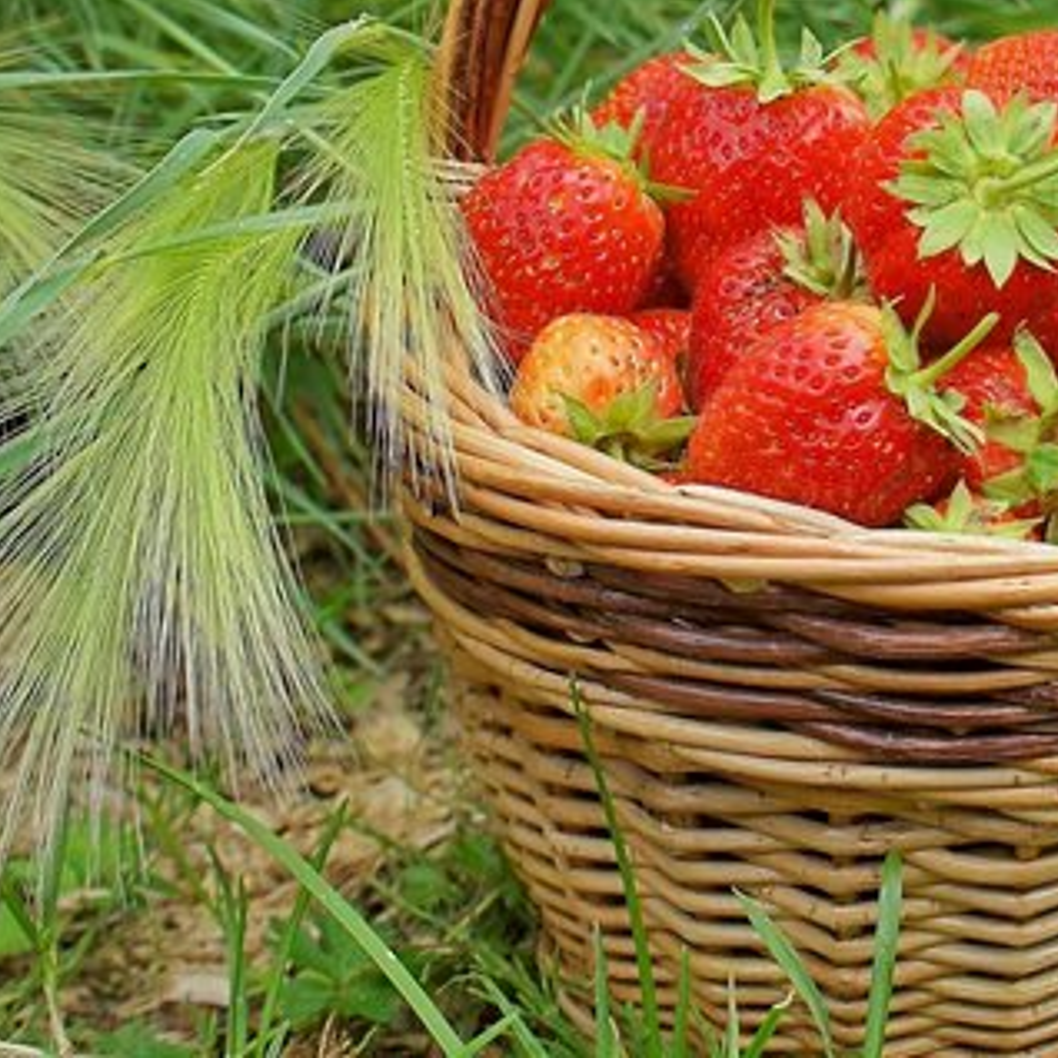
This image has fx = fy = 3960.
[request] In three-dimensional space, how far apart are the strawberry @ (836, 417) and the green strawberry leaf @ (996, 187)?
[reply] Roughly 45 mm.
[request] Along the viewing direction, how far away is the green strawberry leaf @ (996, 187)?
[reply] Roughly 609 mm.
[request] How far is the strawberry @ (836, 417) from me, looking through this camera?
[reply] Roughly 594 mm.
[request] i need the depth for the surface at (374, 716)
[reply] Roughly 805 mm.
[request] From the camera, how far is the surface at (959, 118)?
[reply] Roughly 617 mm.
